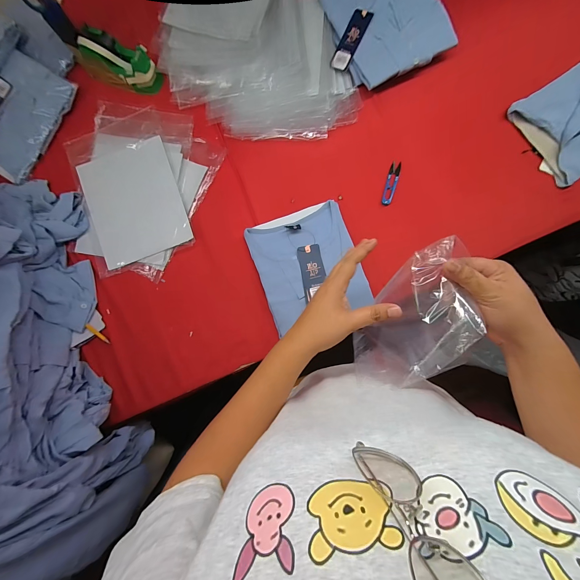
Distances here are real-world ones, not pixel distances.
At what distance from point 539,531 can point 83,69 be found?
104.1cm

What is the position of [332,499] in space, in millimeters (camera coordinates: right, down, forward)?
(31, 150, 190)

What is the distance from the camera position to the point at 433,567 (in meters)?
0.150

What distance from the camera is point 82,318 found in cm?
56.7

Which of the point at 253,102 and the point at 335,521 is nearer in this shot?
the point at 335,521

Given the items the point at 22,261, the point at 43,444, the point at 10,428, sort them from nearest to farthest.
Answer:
1. the point at 10,428
2. the point at 43,444
3. the point at 22,261

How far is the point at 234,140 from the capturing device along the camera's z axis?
1.974ft

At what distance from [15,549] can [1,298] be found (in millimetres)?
381

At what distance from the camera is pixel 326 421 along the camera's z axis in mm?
275

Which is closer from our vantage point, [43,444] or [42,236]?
[43,444]

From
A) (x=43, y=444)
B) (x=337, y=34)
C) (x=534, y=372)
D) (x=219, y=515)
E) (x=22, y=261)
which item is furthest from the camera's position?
(x=337, y=34)

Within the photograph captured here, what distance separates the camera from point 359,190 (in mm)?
585

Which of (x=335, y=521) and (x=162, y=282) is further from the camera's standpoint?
(x=162, y=282)

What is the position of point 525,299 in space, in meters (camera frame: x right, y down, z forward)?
(0.264, 0.011, 0.298)

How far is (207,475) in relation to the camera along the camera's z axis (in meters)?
0.301

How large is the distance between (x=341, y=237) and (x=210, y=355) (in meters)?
0.374

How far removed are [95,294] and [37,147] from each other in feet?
1.260

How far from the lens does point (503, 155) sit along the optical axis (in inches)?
23.05

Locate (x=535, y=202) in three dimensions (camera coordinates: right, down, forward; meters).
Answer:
(0.525, -0.186, 0.567)

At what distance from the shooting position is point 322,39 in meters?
0.599

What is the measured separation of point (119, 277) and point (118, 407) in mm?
278

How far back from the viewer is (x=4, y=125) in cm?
61.3

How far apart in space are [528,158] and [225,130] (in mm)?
671
